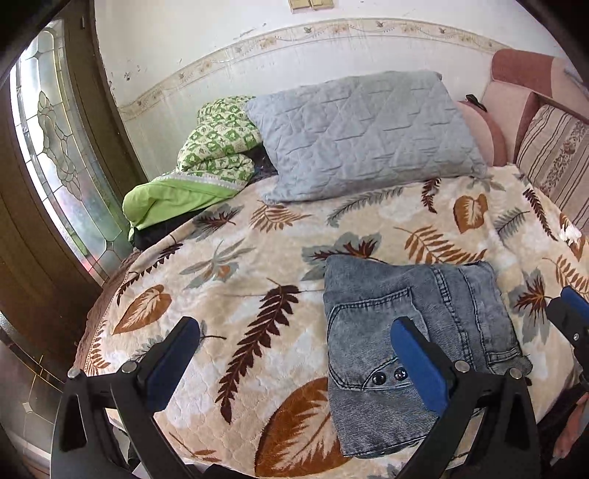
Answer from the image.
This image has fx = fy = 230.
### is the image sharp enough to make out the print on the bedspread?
Yes, the leaf print is clear and in focus.

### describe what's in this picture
Gripper jaws with blue pads reach over a leaf-patterned bedspread with folded denim on it, a grey quilted pillow and green fabric behind, and a leaded glass window on the left.

### Depth estimate for the grey quilted pillow at column 364, row 136, please. Tell me briefly.
Roughly 507 millimeters from the viewpoint.

### Which is farther from the spot the photo was taken from, the surface at column 163, row 147 or the surface at column 320, row 149? Tell me briefly.
the surface at column 163, row 147

### Depth to the surface at column 440, row 133, please. Tell me briefly.
About 459 millimeters.

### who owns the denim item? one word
Unknown

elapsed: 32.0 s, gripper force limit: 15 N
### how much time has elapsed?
32.0 s have elapsed.

### Tell me how far into the scene the surface at column 223, row 111 sits, measured from the camera. Tell me briefly.
681 millimeters.

